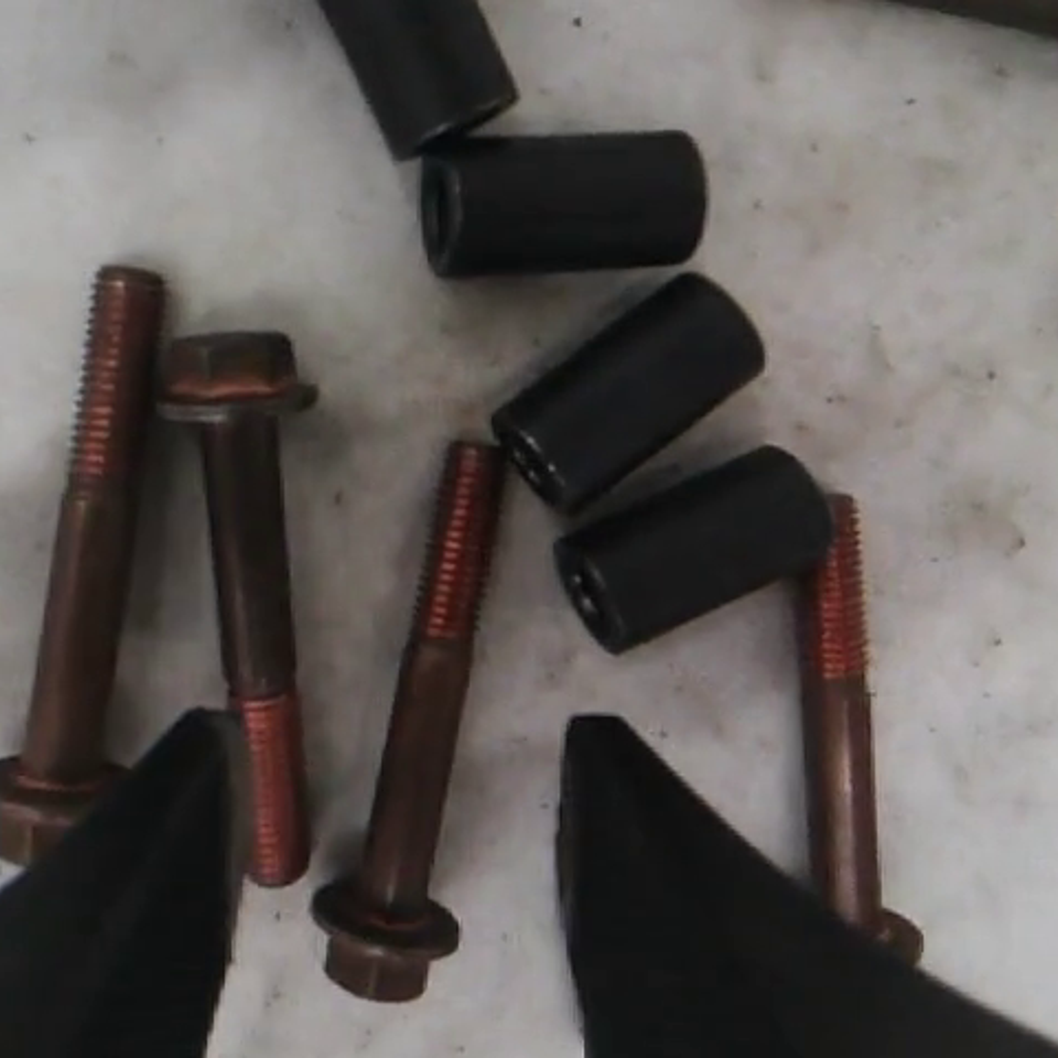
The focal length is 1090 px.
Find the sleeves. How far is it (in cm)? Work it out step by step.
Location: (631, 391)
Edge pixels: (523, 473), (737, 307)
Size in pixels = √((737 − 523)² + (473 − 307)²) = 271 px
Physical size ≈ 3.3 cm
Depth = focal length × physical size ÷ size in pixels = 1090 × 3.3 ÷ 271 = 13.3 cm
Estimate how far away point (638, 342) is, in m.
0.131
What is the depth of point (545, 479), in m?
0.132
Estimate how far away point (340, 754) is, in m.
0.147
